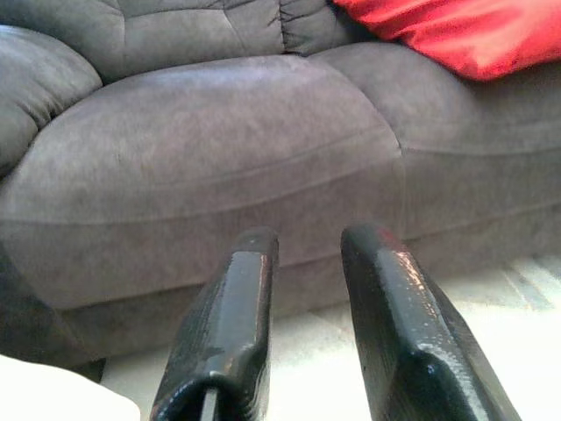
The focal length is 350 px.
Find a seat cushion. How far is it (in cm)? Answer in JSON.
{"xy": [479, 144], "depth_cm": 49.0}
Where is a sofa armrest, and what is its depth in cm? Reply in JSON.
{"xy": [46, 78], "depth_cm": 56.1}
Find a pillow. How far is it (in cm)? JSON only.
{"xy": [486, 39], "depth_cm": 48.6}
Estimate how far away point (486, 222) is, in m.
0.563
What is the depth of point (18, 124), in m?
0.436
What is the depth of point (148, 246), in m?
0.440
